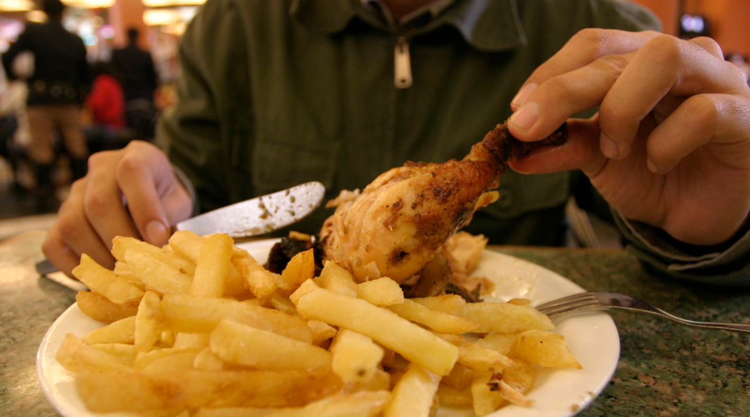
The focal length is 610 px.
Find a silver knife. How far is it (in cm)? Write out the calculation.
Pixel: (247, 216)
Edges: (38, 268), (324, 194)
Apparent span = sqrt((324 - 38)^2 + (268 - 194)^2) = 295 px
True span: about 18.0 cm
Distance = focal length * true span / apparent span = 610 * 18.0 / 295 = 37.2 cm
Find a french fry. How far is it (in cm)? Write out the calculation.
Pixel: (202, 388)
Edges: (78, 391), (339, 386)
Apparent span = sqrt((339 - 78)^2 + (391 - 386)^2) = 261 px
True span: about 8.8 cm
Distance = focal length * true span / apparent span = 610 * 8.8 / 261 = 20.6 cm
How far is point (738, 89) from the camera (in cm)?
30.1
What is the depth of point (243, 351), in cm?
20.9
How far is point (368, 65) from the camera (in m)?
0.52
